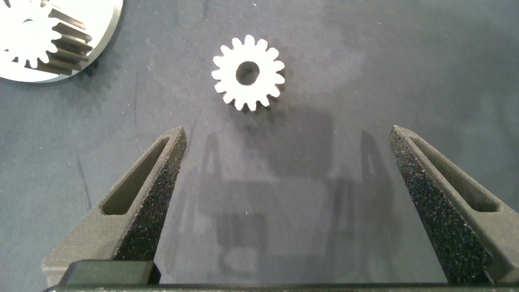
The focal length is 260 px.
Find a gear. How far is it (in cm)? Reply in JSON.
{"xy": [247, 75], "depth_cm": 16.1}
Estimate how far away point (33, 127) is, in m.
0.196
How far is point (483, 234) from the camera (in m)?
0.069
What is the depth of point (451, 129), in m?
0.165
